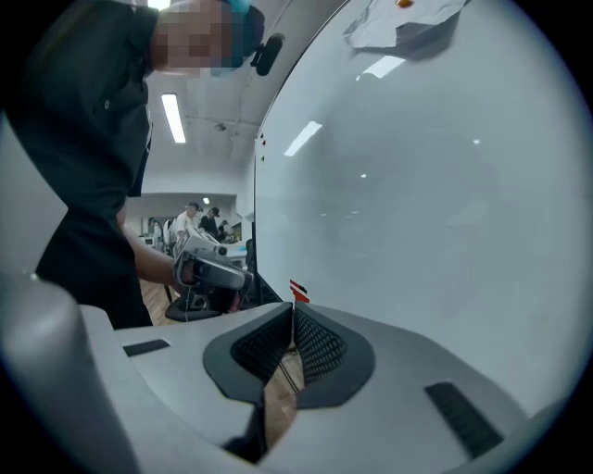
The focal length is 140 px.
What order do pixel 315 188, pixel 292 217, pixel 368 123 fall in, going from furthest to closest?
pixel 292 217 > pixel 315 188 > pixel 368 123

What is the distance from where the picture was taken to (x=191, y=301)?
189 millimetres

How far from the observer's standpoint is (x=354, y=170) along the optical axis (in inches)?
8.20

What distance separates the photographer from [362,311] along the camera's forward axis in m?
0.195

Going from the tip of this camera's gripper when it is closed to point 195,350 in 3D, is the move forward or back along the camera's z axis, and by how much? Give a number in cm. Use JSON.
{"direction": "back", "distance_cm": 6.8}

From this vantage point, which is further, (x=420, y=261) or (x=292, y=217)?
(x=292, y=217)

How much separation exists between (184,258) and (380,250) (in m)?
0.312

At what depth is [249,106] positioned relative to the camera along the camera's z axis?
5.615 feet

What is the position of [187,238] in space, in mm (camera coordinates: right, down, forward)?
(-208, 7, 231)

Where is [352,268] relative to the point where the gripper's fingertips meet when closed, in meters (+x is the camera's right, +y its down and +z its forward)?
(0.100, 0.004, 0.112)

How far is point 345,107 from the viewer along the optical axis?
0.206 metres

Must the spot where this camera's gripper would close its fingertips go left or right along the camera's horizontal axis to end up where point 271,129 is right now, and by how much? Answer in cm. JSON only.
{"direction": "left", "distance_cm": 10.7}

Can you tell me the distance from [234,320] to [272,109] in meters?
0.849

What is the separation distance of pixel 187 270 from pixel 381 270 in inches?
12.01

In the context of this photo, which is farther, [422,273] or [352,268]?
[352,268]

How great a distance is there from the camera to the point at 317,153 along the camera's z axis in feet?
0.949

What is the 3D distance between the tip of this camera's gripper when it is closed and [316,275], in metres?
0.208

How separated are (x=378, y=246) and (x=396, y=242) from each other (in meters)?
0.026

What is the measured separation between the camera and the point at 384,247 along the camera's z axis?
6.70 inches

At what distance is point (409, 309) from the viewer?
134mm

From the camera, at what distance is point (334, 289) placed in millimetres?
252

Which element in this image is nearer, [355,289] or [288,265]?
[355,289]

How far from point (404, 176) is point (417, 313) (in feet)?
0.552

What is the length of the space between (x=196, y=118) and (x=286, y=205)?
2821 millimetres

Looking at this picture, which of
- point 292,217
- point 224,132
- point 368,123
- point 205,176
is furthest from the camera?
point 205,176

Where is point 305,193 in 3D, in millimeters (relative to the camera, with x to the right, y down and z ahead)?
(23, -103, 338)

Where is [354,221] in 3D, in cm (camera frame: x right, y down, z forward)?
(9.3, -2.1, 21.5)
